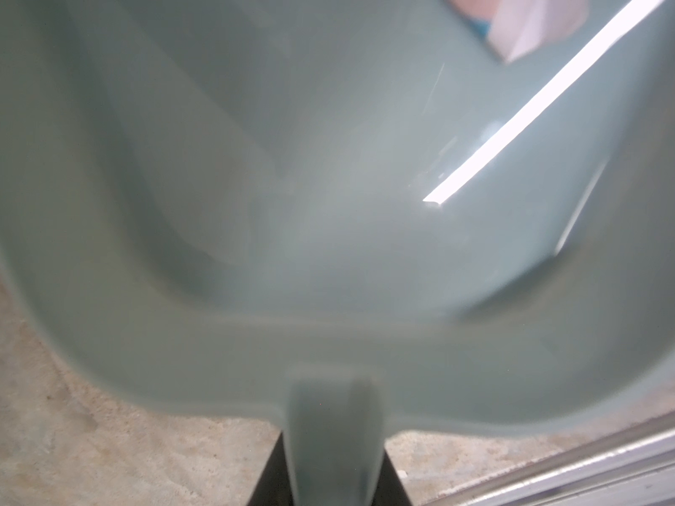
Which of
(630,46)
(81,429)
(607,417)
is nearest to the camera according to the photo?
(630,46)

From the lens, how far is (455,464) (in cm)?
10.5

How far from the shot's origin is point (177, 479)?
0.124 m

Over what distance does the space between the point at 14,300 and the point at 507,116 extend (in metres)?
0.138

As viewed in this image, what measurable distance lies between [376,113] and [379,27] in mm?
14

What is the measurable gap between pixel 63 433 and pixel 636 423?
21.3 centimetres

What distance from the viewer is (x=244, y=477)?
0.392 feet

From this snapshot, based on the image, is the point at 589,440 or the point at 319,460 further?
the point at 589,440

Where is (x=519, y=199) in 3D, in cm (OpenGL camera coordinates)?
(4.1, 1.1, -6.7)

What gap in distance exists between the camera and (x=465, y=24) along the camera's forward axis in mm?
55

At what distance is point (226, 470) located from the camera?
118mm

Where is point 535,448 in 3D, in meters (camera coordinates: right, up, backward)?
(0.068, -0.063, -0.098)

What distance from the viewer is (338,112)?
0.063m

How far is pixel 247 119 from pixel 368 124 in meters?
0.027

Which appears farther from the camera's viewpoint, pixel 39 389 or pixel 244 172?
pixel 39 389

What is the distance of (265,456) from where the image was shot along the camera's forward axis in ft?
0.364

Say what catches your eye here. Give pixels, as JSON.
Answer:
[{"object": "pale blue dustpan", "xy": [326, 197]}]

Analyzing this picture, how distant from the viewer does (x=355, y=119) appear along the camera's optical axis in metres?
0.063
